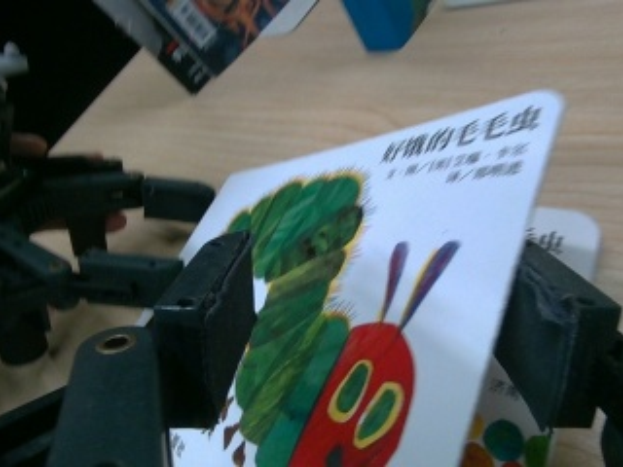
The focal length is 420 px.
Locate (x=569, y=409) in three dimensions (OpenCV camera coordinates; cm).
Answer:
(4.1, 2.8, 6.5)

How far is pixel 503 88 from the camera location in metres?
0.190

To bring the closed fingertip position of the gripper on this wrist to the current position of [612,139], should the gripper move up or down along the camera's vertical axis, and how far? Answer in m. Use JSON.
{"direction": "up", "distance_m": 0.041}

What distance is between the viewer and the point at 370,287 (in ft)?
0.374

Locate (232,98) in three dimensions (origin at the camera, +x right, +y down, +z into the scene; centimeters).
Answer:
(-6.0, -10.5, 32.9)

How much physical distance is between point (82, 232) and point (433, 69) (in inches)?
8.23

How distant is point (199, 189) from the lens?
234 mm

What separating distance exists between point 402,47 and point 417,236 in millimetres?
178

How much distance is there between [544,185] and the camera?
0.153 metres

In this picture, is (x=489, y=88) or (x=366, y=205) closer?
(x=366, y=205)

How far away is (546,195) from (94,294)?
0.592 ft

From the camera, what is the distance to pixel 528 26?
0.203 m

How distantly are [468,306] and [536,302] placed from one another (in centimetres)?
1.2

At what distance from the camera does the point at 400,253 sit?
0.113 m

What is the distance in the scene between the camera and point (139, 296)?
17.7 centimetres

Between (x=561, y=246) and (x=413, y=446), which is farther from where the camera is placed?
(x=561, y=246)

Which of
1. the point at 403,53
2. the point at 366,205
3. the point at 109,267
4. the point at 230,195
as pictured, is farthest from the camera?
the point at 403,53

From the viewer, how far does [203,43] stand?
0.356m

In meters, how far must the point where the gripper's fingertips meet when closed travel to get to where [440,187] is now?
0.030

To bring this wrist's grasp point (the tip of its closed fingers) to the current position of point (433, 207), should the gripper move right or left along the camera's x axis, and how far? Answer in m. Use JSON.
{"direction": "right", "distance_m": 0.019}

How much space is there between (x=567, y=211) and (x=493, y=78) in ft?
0.278

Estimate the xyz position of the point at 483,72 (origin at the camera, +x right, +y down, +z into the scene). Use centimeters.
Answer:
(8.4, -7.8, 20.1)

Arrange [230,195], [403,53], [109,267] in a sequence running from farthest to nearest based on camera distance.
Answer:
[403,53] → [230,195] → [109,267]

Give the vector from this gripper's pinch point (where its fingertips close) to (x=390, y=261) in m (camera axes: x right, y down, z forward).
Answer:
(0.008, 0.001, 0.002)

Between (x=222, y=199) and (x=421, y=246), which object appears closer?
(x=421, y=246)

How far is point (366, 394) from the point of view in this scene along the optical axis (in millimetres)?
97

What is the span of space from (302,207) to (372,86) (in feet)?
0.385
